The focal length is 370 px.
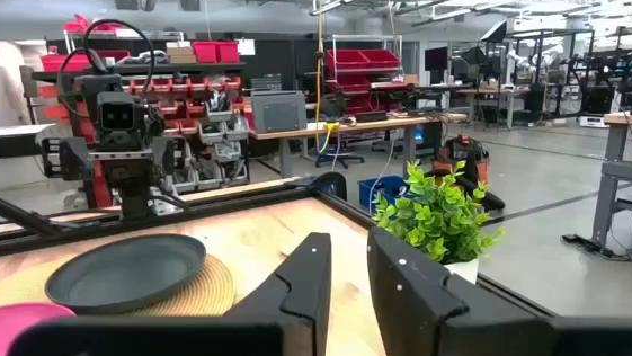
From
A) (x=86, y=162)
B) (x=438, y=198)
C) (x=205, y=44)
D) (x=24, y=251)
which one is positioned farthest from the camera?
(x=205, y=44)

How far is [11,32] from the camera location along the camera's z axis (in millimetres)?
4272

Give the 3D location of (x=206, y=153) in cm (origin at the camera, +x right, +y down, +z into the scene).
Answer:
(-75.6, -16.7, 252.1)

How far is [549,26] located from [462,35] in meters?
1.30

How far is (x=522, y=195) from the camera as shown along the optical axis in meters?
3.28

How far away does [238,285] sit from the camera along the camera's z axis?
486 millimetres

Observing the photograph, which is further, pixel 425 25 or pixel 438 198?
pixel 425 25

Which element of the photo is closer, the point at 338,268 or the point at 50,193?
the point at 338,268

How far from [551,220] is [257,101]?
2.36 meters

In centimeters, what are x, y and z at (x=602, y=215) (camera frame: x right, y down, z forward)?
(179.0, 23.7, 227.1)

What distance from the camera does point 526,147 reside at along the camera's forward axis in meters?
5.14

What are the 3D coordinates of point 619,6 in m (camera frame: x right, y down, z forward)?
(4.418, -2.504, 5.308)

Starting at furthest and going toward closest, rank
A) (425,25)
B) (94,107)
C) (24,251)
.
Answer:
(425,25)
(24,251)
(94,107)

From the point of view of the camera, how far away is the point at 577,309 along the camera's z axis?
1.75 meters

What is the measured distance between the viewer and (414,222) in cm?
37.6

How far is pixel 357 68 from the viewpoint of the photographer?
3.73 meters

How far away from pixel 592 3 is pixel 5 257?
7.12 metres

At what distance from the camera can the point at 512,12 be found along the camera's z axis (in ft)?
18.57

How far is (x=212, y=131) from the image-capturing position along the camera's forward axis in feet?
8.07

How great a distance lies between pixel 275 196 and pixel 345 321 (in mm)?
462

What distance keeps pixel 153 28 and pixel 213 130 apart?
325.8 cm

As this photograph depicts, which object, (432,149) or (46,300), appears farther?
(432,149)

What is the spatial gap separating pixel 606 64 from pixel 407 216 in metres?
6.17
